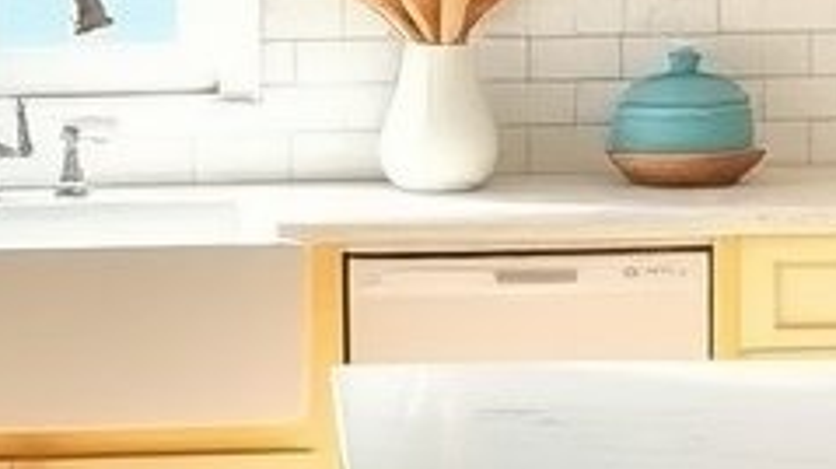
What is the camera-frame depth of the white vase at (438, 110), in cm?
555.1
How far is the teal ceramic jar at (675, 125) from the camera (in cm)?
555.5
